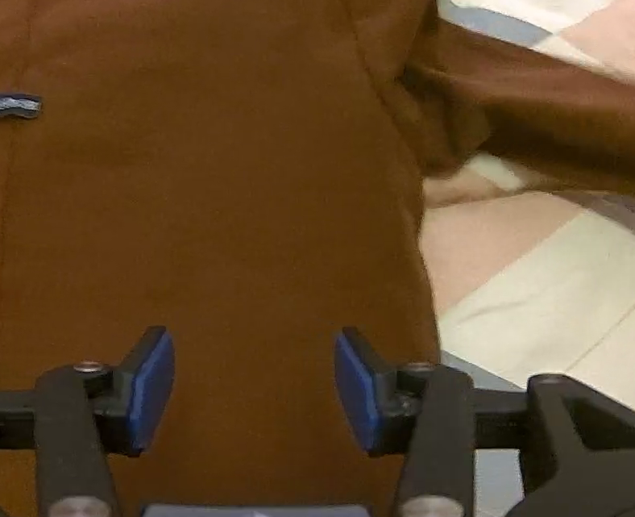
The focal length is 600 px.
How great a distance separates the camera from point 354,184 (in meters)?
0.279

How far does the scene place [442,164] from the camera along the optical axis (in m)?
0.295

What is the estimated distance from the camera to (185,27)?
0.938 ft

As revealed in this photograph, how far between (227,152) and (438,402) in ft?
0.669

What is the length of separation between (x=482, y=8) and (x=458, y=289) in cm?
19.1

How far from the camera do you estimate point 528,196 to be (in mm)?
308

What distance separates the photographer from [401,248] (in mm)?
277

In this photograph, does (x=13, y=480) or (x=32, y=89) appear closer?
(x=13, y=480)

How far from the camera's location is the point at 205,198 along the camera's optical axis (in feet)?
0.870

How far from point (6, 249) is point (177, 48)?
130 millimetres

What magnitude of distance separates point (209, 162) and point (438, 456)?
0.712 feet

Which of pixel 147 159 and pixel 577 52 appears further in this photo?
pixel 577 52

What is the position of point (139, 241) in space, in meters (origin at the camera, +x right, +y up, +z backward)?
(-0.077, 0.007, -0.254)

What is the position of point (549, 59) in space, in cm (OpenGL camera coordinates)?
(14.5, 11.8, -33.6)

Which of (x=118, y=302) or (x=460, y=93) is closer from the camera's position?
(x=118, y=302)

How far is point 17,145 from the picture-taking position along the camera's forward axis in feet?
0.849

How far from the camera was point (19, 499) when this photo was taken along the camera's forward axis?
0.197 metres

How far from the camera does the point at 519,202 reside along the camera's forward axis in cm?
30.6

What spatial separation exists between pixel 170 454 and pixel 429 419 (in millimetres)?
168

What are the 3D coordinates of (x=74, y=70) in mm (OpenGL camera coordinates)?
(-122, 93, -273)

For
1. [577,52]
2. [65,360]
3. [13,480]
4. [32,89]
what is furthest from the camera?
[577,52]

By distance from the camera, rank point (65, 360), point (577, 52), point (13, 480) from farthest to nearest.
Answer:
point (577, 52), point (65, 360), point (13, 480)

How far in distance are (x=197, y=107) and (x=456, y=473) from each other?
0.784 feet
